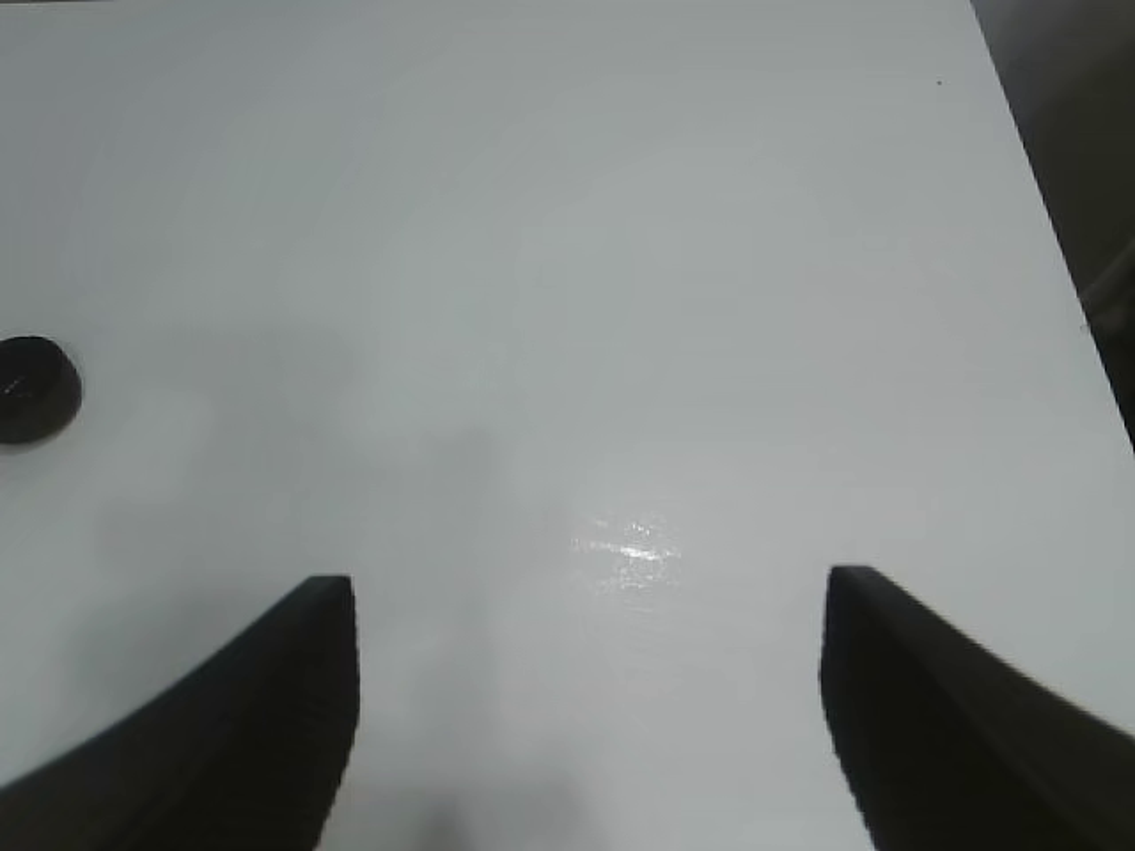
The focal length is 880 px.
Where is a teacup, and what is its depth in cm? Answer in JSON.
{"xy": [34, 385], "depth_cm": 38.2}
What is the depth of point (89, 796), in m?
0.070
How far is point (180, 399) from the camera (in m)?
0.406
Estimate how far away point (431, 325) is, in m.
0.436
